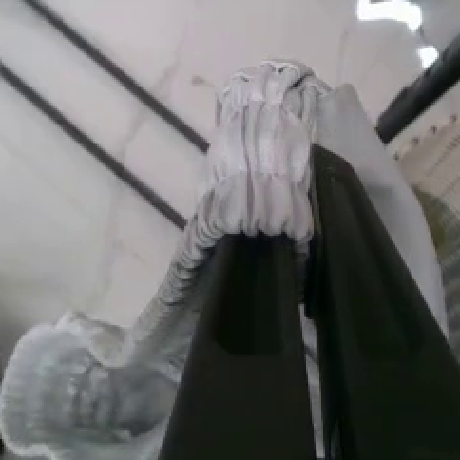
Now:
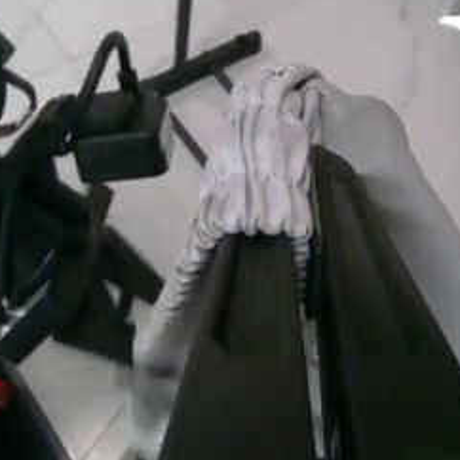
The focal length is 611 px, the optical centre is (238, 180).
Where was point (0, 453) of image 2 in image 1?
out of view
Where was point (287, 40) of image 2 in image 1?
out of view
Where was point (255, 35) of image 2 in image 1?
out of view
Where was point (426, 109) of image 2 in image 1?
out of view
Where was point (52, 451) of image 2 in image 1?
out of view
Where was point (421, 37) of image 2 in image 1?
out of view
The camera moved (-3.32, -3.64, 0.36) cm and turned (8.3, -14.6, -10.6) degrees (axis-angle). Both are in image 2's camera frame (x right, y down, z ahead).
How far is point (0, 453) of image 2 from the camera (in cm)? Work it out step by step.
Match in image 1: out of view, so can't triangulate
Estimated depth ≈ 65.2 cm
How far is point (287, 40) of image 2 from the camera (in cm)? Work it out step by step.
Match in image 1: out of view, so can't triangulate
Estimated depth ≈ 131.8 cm
